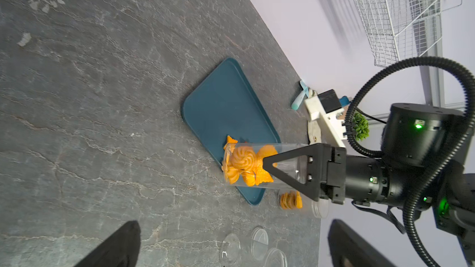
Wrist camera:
How far are the fingers' ends from the blue tray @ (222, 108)?
352 millimetres
